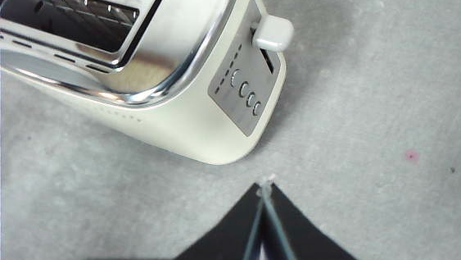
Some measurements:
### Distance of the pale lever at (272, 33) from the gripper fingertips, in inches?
roughly 7.4 in

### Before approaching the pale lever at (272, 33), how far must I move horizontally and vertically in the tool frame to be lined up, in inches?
right 0.1 in and up 1.2 in

